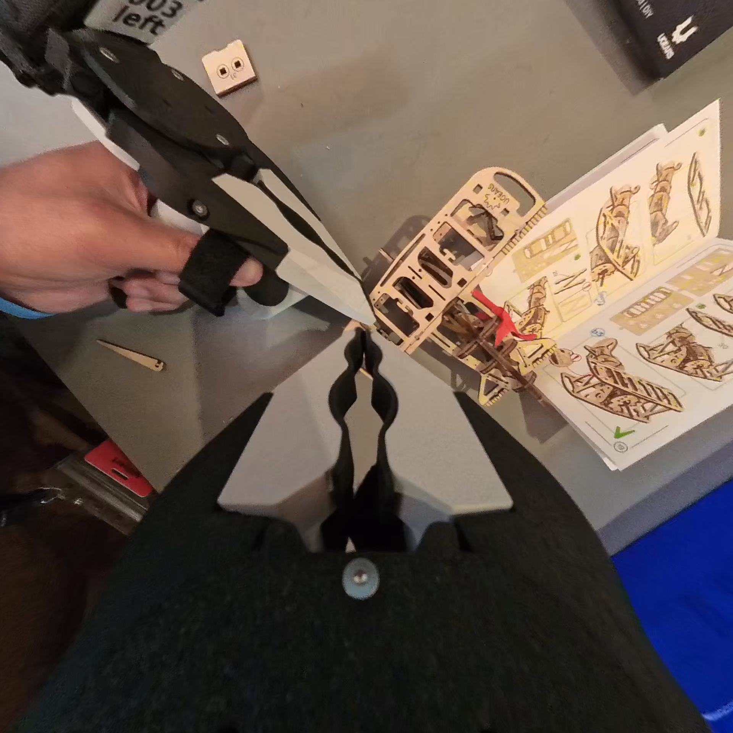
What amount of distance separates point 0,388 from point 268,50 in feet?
1.03

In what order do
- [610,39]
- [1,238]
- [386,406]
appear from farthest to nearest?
[610,39] > [1,238] > [386,406]

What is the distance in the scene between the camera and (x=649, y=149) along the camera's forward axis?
0.600ft

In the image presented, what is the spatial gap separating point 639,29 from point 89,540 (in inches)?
18.78

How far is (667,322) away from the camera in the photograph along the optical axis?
0.665 ft

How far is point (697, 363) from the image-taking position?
0.18m

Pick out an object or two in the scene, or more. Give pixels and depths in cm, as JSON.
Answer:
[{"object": "black box", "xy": [666, 36], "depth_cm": 18.2}, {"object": "open instruction booklet", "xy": [634, 317], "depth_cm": 21.2}, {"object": "thin wooden wedge", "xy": [131, 355], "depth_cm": 23.5}]

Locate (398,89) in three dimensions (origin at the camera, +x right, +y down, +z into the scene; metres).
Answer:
(0.022, -0.189, 0.210)

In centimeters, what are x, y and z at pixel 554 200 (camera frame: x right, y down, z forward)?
(13.2, -11.6, 21.5)

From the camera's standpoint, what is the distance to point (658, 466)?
0.24 m

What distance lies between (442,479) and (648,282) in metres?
0.25

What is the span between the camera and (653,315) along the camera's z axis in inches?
8.19

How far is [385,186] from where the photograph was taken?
21.9cm

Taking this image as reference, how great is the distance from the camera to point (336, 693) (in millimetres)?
39

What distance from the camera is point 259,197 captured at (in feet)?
0.48

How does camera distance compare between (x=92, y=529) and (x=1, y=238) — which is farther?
(x=92, y=529)

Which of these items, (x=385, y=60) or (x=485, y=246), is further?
(x=385, y=60)

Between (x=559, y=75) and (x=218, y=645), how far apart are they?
32.4 centimetres
